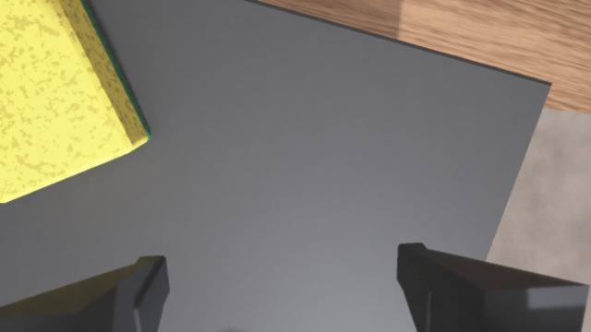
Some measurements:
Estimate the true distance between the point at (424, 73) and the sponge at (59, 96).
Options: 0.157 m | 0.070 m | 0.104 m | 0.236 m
0.157 m
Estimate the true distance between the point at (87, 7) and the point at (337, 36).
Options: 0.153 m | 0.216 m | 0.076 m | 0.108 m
0.108 m
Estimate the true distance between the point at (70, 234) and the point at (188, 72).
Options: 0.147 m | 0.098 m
0.098 m
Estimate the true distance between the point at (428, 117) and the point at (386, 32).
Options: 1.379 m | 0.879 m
0.879 m
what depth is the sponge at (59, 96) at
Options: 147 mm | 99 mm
147 mm
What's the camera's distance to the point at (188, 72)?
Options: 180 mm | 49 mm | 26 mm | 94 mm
180 mm
